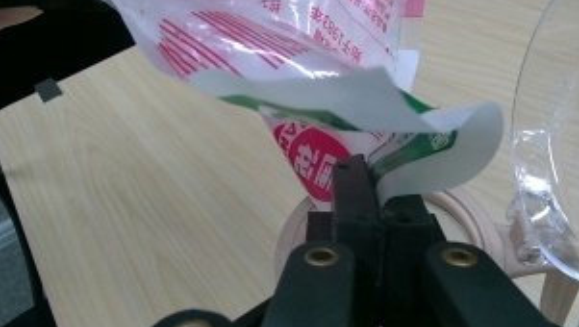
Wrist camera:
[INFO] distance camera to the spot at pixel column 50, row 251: 12.2 in.
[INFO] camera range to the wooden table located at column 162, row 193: 12.9 in.
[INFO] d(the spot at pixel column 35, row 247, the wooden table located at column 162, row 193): 3.7 in.
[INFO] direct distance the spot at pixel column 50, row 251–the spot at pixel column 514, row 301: 12.7 in.
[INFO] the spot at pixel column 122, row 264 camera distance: 11.3 in.
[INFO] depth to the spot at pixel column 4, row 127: 17.6 in.
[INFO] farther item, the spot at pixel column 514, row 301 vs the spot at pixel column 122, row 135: The spot at pixel column 122, row 135.
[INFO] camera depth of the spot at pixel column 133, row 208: 12.7 in.
